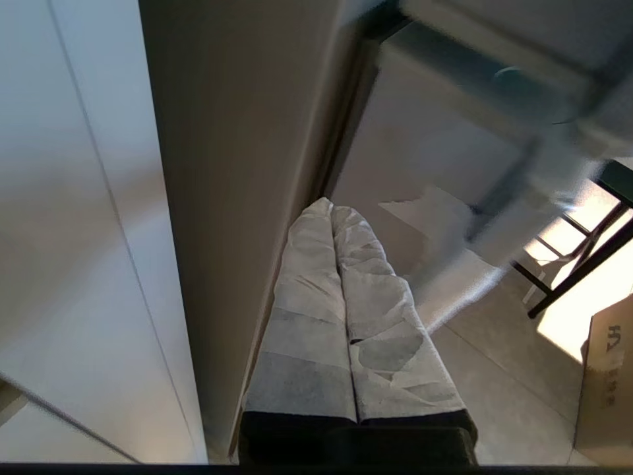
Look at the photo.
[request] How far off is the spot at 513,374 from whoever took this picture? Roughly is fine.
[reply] About 1.3 m from the camera.
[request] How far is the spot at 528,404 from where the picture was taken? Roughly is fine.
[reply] The camera is 1.2 m from the spot at 528,404.
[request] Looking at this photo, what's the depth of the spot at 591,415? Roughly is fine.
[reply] It's roughly 1.3 m from the lens.
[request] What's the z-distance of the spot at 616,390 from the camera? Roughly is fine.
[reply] It's 1.2 m away.
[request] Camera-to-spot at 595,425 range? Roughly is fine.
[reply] About 1.2 m from the camera.
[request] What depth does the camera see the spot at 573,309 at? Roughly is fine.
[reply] 1.4 m, roughly.
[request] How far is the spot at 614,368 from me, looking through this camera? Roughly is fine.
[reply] 1.3 m from the camera.
